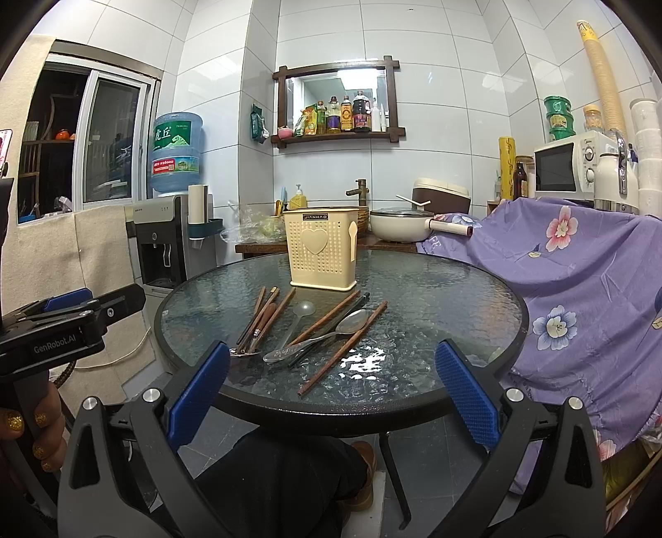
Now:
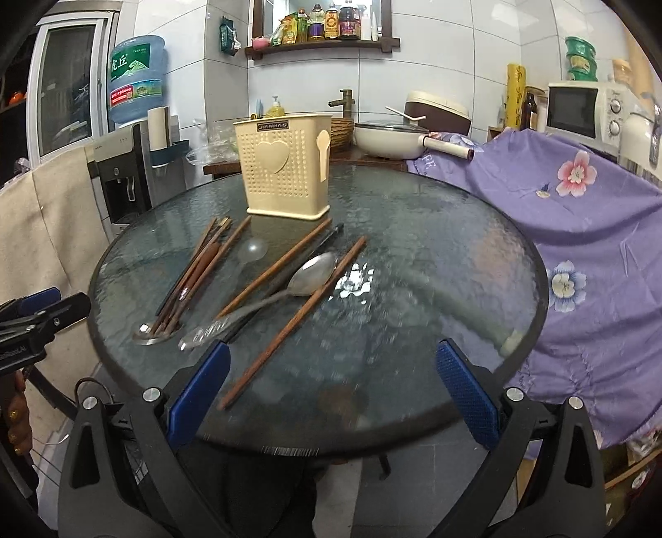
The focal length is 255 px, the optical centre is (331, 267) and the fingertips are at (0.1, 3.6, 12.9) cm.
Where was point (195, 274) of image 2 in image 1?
[263, 321]
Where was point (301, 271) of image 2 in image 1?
[344, 321]
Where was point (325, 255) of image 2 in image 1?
[361, 310]
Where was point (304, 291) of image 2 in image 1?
[348, 331]
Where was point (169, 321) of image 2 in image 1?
[248, 347]
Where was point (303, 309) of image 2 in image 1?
[350, 341]
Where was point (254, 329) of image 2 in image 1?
[316, 354]
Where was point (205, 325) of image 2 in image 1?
[280, 349]
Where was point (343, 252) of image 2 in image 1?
[373, 309]
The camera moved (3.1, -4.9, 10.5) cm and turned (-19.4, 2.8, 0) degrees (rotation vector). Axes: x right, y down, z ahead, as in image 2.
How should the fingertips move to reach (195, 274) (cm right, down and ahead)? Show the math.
Match in image 1: (263, 321)
Lens distortion: too large to triangulate
Depth ≈ 24.3 cm
Right of the camera ≈ -14.3 cm
Down from the camera ≈ 0.8 cm
From the fingertips = (right, down, depth) - fingertips = (-14.3, 0.8, 24.3) - (0.1, 3.6, 12.9) = (-14.4, -2.8, 11.4) cm
If I closed now, would that point be between the fingertips? no
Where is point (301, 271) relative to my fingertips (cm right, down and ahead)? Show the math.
Match in image 1: (344, 321)
Lens distortion: small
Corrected for the turn = (344, 321) rotated by (19.4, -2.8, 0) degrees = (331, 234)
Shift in y = 234 - 271 = -37 px
Pixels from centre = 234 - 267 = -33 px
Depth = (focal length × move down - pixels from centre × move ahead) / shift = (255 × (-4.9) - (-33) × 10.5) / (-37) = (-1249.5 - (-346.5)) / (-37) = -903 / (-37) = 24.4 cm
Right of the camera = (x - centre x) × depth / focal length = (301 - 331) × 24.4 / 255 = -2.9 cm
Down from the camera = (y - centre y) × depth / focal length = (271 - 267) × 24.4 / 255 = 0.4 cm
From the fingertips = (right, down, depth) - fingertips = (-2.9, 0.4, 24.4) - (0.1, 3.6, 12.9) = (-3.0, -3.2, 11.5) cm
If I closed now, would that point be between the fingertips? no
